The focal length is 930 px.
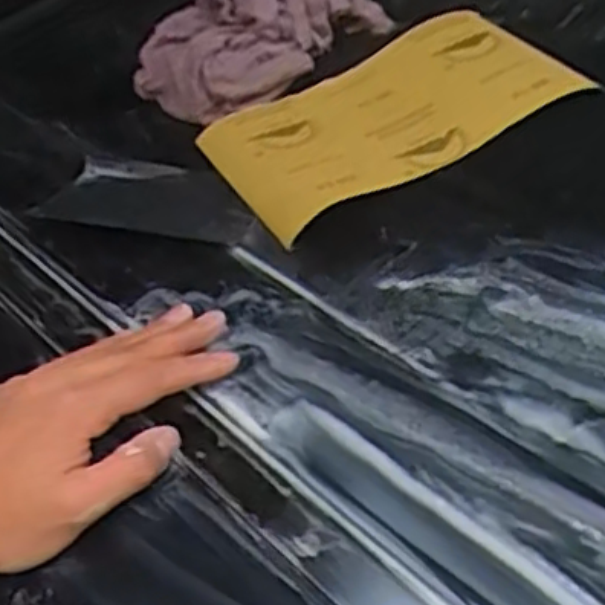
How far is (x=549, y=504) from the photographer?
1.219 ft

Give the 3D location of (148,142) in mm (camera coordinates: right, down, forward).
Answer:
(-110, -114, 674)

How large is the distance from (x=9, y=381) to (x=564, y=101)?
14.09 inches

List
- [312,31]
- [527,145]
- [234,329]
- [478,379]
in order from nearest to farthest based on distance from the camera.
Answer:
[478,379] → [234,329] → [527,145] → [312,31]

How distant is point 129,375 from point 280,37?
1.014 feet

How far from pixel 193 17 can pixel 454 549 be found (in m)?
0.484

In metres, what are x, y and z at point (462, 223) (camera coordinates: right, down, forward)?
(0.089, -0.044, 0.518)

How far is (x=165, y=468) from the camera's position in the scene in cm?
43.2

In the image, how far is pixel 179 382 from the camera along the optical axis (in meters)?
0.459

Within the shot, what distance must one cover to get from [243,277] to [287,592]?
0.646 feet

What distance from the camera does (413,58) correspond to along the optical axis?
2.090ft

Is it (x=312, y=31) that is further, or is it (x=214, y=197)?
(x=312, y=31)

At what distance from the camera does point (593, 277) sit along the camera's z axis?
0.455m

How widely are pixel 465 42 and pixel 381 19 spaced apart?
0.281 ft

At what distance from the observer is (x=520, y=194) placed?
0.525m

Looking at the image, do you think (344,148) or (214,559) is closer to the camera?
(214,559)

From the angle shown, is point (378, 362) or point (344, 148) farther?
point (344, 148)

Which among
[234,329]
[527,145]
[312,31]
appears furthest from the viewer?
[312,31]

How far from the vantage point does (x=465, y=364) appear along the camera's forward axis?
0.442 metres

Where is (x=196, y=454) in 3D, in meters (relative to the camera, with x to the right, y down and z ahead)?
(-0.053, 0.076, 0.460)

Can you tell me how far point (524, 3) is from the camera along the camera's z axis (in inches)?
26.56

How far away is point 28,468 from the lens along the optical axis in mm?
417

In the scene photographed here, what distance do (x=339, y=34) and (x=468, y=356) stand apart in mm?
330
